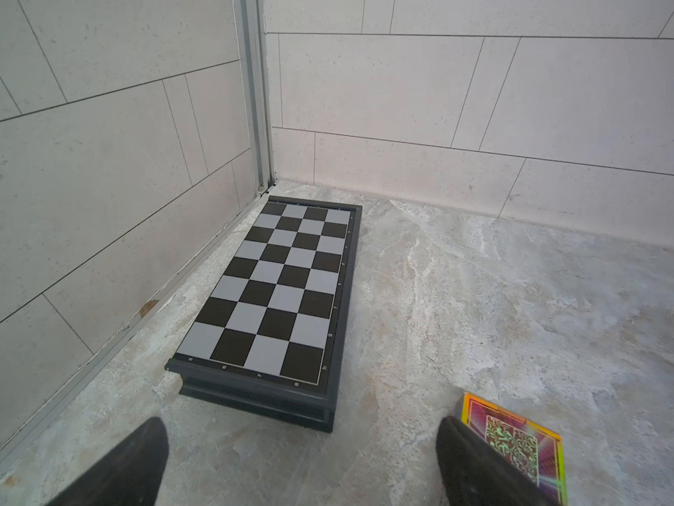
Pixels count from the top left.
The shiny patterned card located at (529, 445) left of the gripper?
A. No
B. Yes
A
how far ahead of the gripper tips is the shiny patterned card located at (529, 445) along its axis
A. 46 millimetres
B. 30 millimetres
A
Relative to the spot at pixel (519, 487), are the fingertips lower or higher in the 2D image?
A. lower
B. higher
B
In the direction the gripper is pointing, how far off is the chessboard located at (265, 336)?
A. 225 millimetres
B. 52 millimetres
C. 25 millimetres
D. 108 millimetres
D
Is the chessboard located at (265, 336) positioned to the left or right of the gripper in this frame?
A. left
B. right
A
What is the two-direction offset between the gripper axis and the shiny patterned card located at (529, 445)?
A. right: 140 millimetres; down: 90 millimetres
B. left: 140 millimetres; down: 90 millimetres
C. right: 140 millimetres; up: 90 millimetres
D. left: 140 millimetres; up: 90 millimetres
A
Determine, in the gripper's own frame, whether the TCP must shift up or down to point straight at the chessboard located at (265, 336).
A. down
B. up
A
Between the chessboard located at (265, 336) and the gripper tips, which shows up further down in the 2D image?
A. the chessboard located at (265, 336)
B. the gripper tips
B
